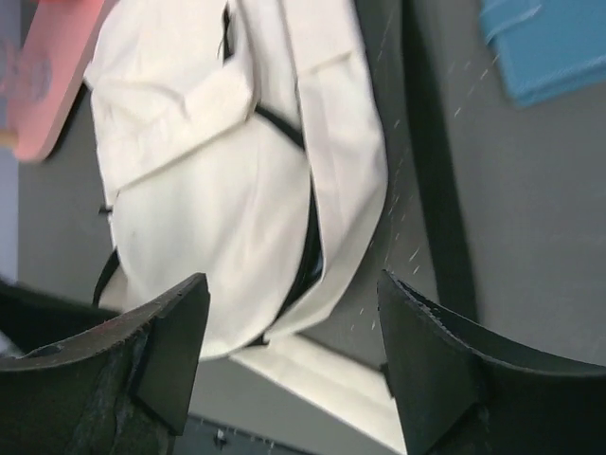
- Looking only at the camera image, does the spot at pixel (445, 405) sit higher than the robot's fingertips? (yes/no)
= No
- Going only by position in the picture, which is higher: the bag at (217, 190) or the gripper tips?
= The bag at (217, 190)
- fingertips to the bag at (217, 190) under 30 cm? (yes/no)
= Yes
